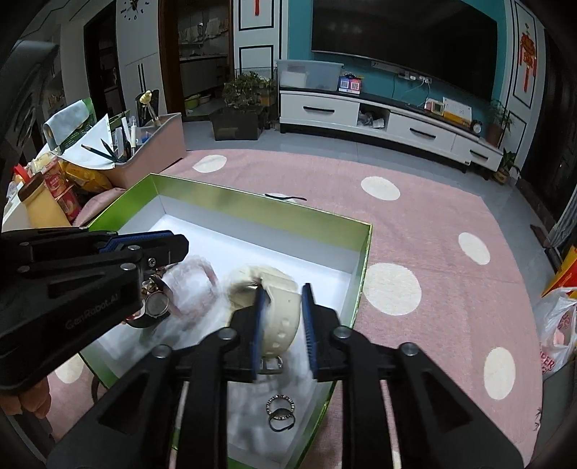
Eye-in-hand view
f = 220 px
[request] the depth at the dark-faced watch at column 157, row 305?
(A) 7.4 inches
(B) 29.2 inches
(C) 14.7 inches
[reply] A
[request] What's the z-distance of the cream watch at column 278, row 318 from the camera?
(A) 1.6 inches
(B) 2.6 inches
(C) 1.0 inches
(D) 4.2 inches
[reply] D
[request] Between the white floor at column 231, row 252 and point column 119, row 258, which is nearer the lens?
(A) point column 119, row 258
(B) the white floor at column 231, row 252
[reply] A
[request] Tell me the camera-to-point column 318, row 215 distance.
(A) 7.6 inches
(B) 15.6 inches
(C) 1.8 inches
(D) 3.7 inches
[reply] A
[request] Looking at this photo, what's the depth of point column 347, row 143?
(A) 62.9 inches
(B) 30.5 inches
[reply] A
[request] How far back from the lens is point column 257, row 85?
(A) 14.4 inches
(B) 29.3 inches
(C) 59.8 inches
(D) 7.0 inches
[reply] C
